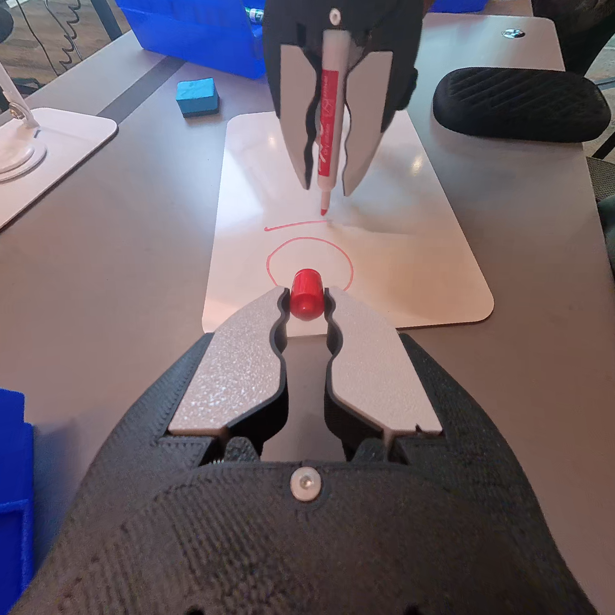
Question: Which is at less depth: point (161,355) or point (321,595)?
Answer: point (321,595)

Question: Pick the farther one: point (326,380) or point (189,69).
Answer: point (189,69)

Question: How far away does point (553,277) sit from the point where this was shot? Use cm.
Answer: 21.0cm

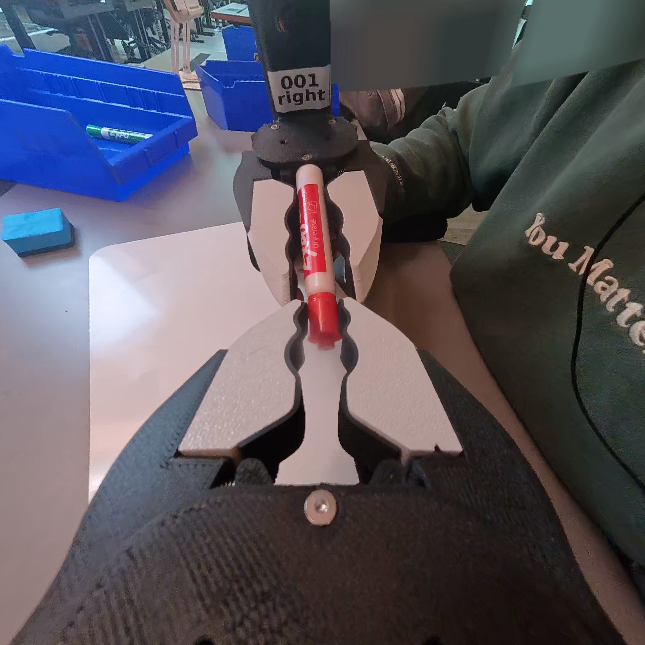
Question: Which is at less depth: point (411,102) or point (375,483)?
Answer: point (375,483)

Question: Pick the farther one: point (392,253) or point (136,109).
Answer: point (136,109)

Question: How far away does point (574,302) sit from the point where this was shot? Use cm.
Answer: 19.4cm

